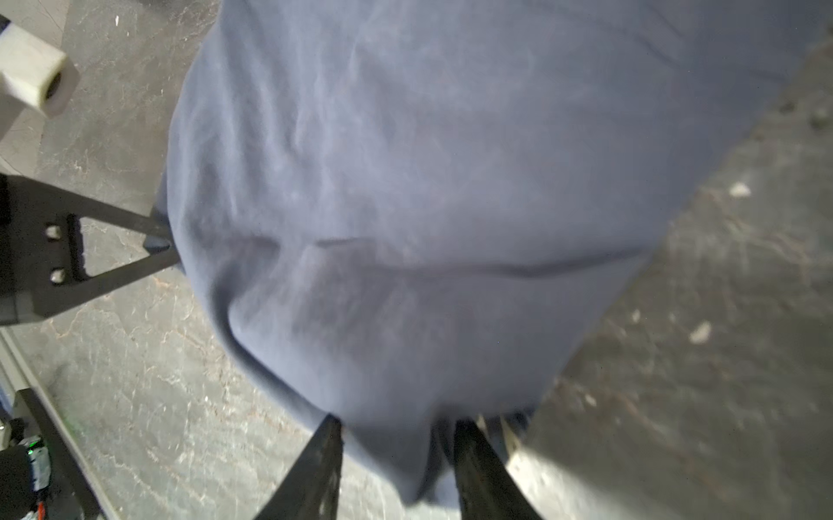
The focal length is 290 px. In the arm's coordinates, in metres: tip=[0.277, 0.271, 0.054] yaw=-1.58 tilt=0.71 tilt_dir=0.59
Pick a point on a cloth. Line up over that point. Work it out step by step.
Cloth: pixel (435, 167)
Going straight down, the gripper lands at: (440, 386)
Error right in the image ≈ 0.004 m
Error up in the image ≈ 0.088 m
Image right, in the arm's axes = (cos(yaw), sin(yaw)) = (cos(-1.58), sin(-1.58)) = (-0.009, -1.000)
Image up, in the arm's axes = (-sin(yaw), cos(yaw)) = (1.000, -0.009)
Move = error right * image right + error up * image up = 0.004 * (-0.009, -1.000) + 0.088 * (1.000, -0.009) = (0.088, -0.005) m
Target = tip + move = (0.277, 0.271) + (0.088, -0.005) = (0.365, 0.266) m
Distance to move = sqrt(0.088^2 + (-0.005)^2) = 0.088 m
Already lined up (within 0.02 m)? 0.088 >= 0.02, so no
